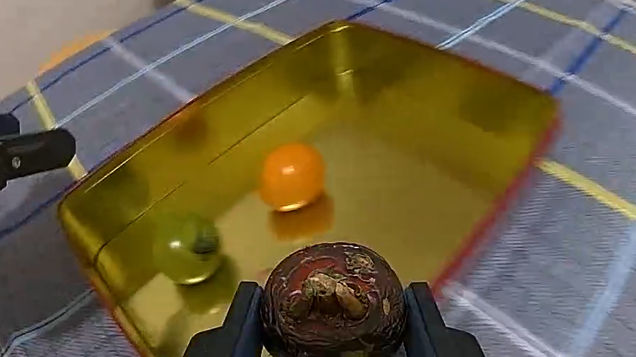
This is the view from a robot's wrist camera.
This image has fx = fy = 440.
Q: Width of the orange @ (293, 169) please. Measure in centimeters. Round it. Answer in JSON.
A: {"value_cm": 3}
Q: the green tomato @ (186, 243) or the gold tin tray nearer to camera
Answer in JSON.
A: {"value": "green tomato"}
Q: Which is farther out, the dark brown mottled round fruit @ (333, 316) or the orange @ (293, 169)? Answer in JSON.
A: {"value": "orange"}
